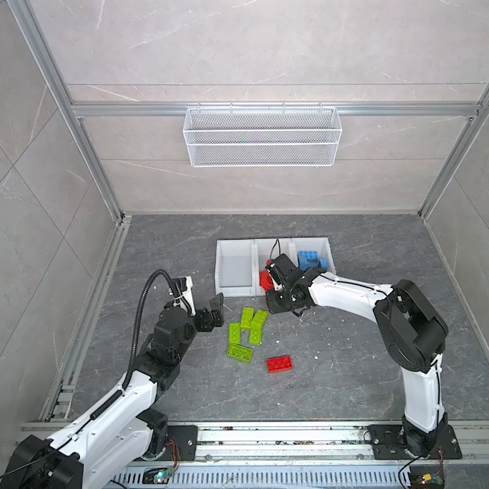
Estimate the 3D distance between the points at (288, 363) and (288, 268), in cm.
27.9
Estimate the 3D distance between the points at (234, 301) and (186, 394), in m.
0.290
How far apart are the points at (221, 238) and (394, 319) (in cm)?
75.3
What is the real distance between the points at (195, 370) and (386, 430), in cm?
49.7
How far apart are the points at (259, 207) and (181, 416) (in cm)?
75.9
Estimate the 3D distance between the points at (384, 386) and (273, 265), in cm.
43.9
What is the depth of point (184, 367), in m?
0.867
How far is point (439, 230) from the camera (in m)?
1.220
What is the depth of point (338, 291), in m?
0.627
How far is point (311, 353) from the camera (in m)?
0.890
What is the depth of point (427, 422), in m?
0.620
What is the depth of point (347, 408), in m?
0.803
